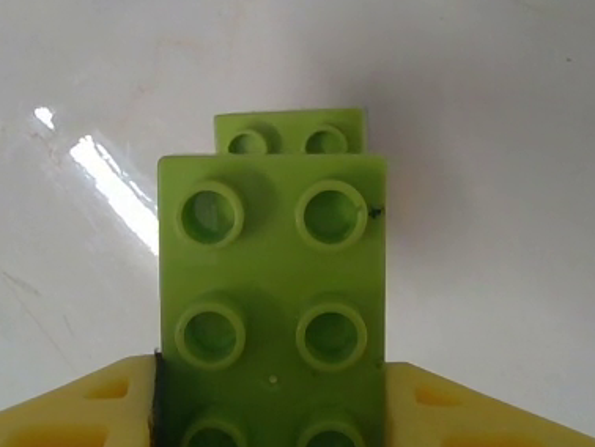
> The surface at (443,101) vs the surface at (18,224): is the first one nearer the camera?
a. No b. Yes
b
